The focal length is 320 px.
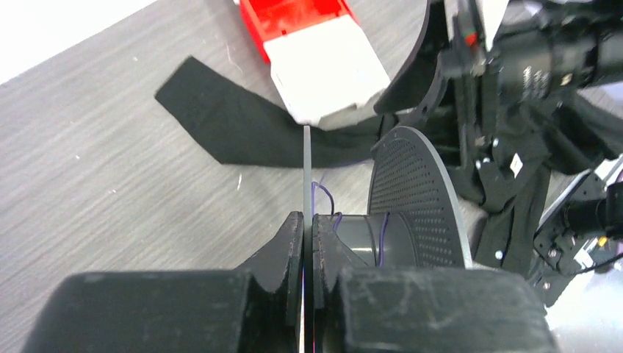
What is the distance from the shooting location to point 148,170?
1.525ft

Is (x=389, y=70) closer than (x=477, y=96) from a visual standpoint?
No

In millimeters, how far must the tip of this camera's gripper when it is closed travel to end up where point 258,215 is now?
339

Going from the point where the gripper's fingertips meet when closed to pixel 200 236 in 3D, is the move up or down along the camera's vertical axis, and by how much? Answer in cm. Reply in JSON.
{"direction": "down", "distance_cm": 6.6}

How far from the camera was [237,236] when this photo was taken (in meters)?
0.466

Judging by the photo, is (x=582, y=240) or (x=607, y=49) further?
(x=582, y=240)

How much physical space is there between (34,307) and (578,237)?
830mm

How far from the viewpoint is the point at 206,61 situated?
1.688 ft

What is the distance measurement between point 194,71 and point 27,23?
0.772 ft

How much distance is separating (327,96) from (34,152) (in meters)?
0.425

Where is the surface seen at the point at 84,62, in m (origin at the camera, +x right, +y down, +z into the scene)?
(-0.349, -0.179, 0.483)

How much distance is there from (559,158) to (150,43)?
72.4 centimetres

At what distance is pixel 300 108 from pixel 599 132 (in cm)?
55.3

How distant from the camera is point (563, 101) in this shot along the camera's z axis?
53.7 cm

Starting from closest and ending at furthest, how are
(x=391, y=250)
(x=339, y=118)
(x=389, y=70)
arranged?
1. (x=391, y=250)
2. (x=339, y=118)
3. (x=389, y=70)

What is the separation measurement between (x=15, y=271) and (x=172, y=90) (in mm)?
319

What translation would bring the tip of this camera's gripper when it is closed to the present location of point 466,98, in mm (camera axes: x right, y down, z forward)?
(103, -69, 55)

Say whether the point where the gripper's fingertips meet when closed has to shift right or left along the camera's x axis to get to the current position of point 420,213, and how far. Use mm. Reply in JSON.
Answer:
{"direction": "right", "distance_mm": 60}

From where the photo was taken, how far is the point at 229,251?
1.510ft

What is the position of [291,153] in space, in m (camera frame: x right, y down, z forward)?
(-0.030, -0.038, 0.482)

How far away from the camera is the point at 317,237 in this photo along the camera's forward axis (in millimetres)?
105

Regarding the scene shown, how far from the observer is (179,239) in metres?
0.452

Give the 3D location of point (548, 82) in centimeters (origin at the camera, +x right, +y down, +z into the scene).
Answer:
(15.9, -6.4, 21.1)

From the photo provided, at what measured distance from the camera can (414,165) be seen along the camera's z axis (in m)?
0.176

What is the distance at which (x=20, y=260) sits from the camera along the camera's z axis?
41.5 cm

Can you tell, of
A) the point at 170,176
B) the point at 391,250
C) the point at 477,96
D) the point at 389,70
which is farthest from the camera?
the point at 389,70

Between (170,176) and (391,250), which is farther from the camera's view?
(170,176)
